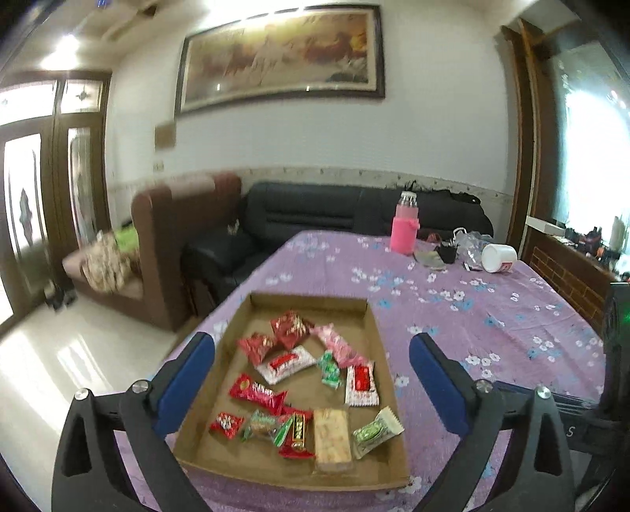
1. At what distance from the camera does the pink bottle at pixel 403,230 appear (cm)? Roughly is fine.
67 centimeters
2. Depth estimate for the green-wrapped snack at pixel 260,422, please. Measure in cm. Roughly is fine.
19 centimeters
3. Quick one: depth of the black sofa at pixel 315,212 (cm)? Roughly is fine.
164 centimeters
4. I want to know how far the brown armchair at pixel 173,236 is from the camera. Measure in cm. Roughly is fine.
120 centimeters
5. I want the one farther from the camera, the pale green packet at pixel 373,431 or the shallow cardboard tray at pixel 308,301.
the shallow cardboard tray
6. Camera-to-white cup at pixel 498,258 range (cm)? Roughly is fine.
55 centimeters
